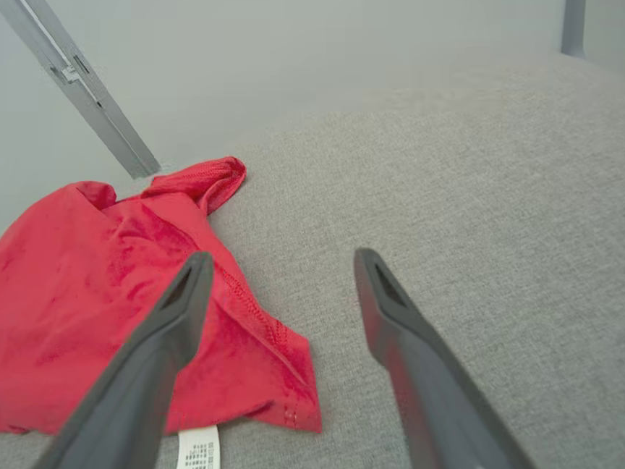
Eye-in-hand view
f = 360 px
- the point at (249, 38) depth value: 0.667 m
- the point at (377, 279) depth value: 0.096 m
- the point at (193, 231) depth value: 0.257 m
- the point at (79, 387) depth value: 0.202 m
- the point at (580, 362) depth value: 0.166 m
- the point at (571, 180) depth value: 0.235 m
